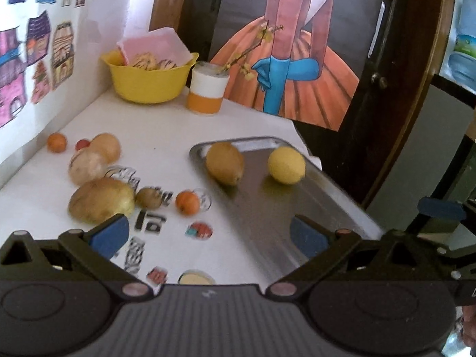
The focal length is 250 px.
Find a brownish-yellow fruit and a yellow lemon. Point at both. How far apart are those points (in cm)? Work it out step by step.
Brownish-yellow fruit: at (224, 162), depth ≈ 34.3 cm
Yellow lemon: at (286, 165), depth ≈ 36.4 cm
Offset in the image plane ≈ 9.4 cm
Depth offset = 36.4 - 34.3 = 2.1 cm
Total distance = √(offset in the image plane² + depth offset²) = √(9.4² + 2.1²) = 9.6 cm
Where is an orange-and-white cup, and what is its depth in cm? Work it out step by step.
Location: (207, 92)
Edges: (202, 113), (212, 64)
Size in the image = √((212 - 202)² + (113 - 64)²) = 50 px
Actual size ≈ 11.3 cm
Distance = focal length · actual size / size in the image = 250 · 11.3 / 50 = 56.5 cm
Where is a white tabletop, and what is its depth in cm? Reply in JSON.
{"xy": [156, 123], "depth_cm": 48.7}
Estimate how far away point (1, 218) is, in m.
0.20
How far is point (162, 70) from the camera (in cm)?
46.8
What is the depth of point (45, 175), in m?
0.29
